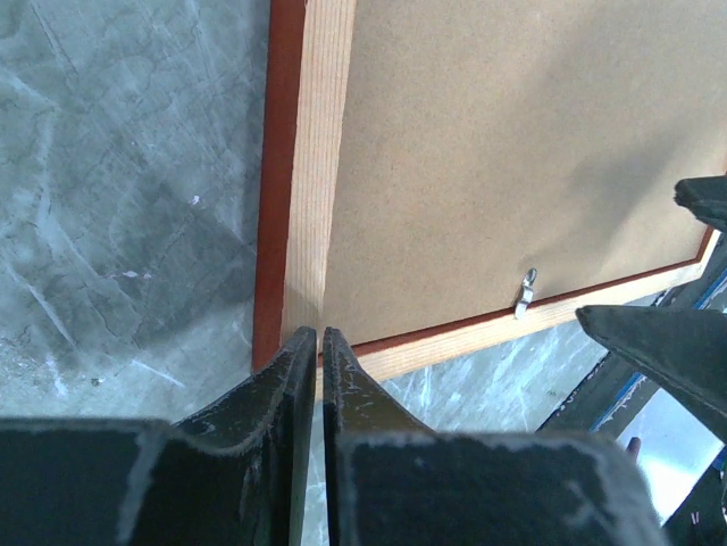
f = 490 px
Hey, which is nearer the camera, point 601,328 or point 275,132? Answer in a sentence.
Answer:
Out of point 601,328 and point 275,132, closest to the camera is point 275,132.
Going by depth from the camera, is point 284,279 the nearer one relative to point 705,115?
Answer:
yes
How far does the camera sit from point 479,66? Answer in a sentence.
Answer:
Looking through the camera, point 479,66 is about 16.2 cm away.
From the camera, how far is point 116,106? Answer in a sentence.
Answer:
The distance between the lens and point 116,106 is 11.4 cm.
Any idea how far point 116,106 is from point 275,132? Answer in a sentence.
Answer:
The distance separating point 116,106 and point 275,132 is roughly 4.0 cm.
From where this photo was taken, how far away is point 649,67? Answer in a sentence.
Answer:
Looking through the camera, point 649,67 is about 22.6 cm away.
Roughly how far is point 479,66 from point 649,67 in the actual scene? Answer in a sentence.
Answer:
Measured point to point, point 479,66 and point 649,67 are 11.3 cm apart.
